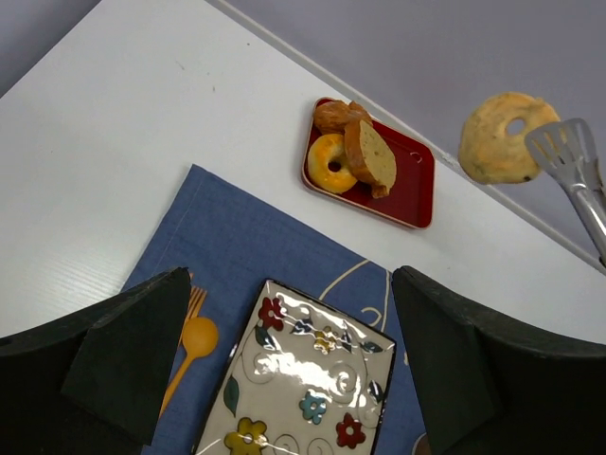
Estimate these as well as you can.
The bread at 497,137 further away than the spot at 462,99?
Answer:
no
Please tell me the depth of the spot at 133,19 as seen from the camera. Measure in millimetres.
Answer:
504 mm, roughly.
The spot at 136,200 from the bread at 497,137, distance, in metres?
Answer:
It comes to 0.429 m.
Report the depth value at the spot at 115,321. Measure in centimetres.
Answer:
I'd say 9.3 cm.
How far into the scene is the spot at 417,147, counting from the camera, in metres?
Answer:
It's 0.656 m away.
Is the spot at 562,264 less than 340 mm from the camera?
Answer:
no
